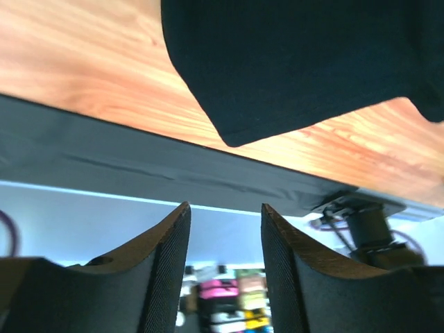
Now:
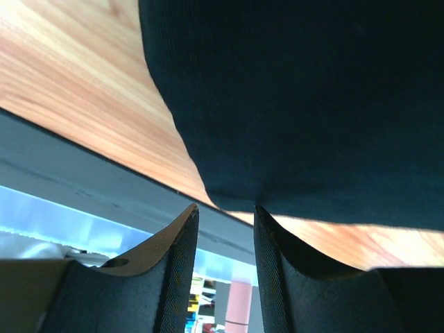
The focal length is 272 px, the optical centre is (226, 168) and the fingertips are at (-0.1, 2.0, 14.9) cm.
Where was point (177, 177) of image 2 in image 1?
[204, 133]
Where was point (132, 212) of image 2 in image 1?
[178, 183]
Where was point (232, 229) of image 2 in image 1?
[256, 172]
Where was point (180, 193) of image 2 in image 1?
[205, 147]
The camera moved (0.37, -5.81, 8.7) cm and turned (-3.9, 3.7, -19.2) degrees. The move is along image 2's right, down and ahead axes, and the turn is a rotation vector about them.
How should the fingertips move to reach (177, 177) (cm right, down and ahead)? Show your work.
Same point in image 1: (204, 133)
Lens distortion: small
With the camera's turn undone = (204, 133) rotated by (3.9, -3.7, 19.2) degrees = (202, 106)
Shift in y = 106 − 177 = -71 px
Pixels from centre = 106 − 168 = -62 px
Depth = (focal length × move down − pixels from centre × move ahead) / shift = (272 × (-5.81) − (-62) × 8.7) / (-71) = (-1580.32 − (-539.4)) / (-71) = -1040.92 / (-71) = 14.7 cm
Right of the camera = (x − centre x) × depth / focal length = (177 − 226) × 14.7 / 272 = -2.6 cm
Down from the camera = (y − centre y) × depth / focal length = (177 − 168) × 14.7 / 272 = 0.5 cm
From the fingertips = (right, down, depth) − fingertips = (-2.6, 0.5, 14.7) − (-0.1, 2.0, 14.9) = (-2.5, -1.5, -0.2) cm
Is that point where the fingertips would close? maybe
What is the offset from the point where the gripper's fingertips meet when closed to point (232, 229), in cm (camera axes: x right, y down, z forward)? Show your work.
Same point in image 1: (256, 172)
Lens distortion: small
With the camera's turn undone = (256, 172) rotated by (3.9, -3.7, 19.2) degrees = (239, 161)
Shift in y = 161 − 229 = -68 px
Pixels from centre = 161 − 168 = -7 px
Depth = (focal length × move down − pixels from centre × move ahead) / shift = (272 × (-5.81) − (-7) × 8.7) / (-68) = (-1580.32 − (-60.9)) / (-68) = -1519.42 / (-68) = 22.3 cm
Right of the camera = (x − centre x) × depth / focal length = (232 − 226) × 22.3 / 272 = 0.5 cm
Down from the camera = (y − centre y) × depth / focal length = (229 − 168) × 22.3 / 272 = 5.0 cm
From the fingertips = (right, down, depth) − fingertips = (0.5, 5.0, 22.3) − (-0.1, 2.0, 14.9) = (0.6, 3.0, 7.4) cm
Is that point where the fingertips would close? no
